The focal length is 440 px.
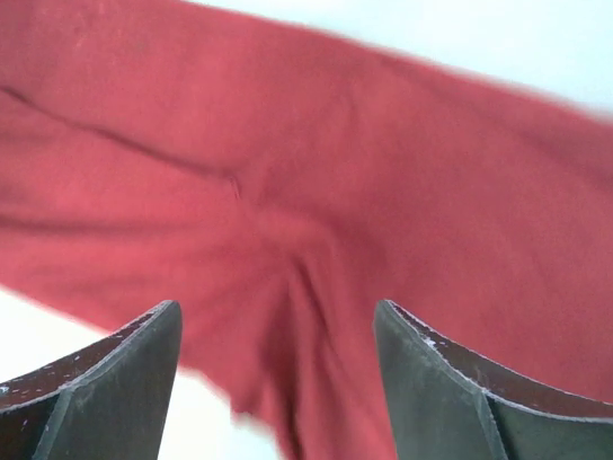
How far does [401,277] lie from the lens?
0.786ft

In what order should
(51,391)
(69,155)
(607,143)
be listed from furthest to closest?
(69,155), (607,143), (51,391)

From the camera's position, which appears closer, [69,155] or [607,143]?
[607,143]

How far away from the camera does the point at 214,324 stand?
254 mm

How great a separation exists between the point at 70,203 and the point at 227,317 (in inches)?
4.88

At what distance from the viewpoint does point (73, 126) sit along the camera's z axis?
27.2cm

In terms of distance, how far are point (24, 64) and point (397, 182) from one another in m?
0.247

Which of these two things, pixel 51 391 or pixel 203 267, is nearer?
pixel 51 391

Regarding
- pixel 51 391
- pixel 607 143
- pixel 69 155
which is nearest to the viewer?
pixel 51 391

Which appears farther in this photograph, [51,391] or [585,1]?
[585,1]

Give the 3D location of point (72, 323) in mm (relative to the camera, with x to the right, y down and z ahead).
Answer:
(-149, 59, 271)

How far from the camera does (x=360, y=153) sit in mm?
244

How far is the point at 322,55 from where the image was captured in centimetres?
24.8

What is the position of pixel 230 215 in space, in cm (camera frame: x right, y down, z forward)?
(-4.4, -0.8, 25.5)

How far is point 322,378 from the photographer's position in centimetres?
24.5

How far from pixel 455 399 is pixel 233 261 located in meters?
0.187

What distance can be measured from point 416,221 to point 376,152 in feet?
0.140

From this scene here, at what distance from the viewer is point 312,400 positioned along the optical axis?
245mm

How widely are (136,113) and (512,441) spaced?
262 millimetres

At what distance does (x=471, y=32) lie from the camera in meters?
0.237

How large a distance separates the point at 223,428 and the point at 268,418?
0.030m

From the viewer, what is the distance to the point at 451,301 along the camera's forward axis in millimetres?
236

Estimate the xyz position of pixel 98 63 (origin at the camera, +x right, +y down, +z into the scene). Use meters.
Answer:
(-0.128, -0.103, 0.270)
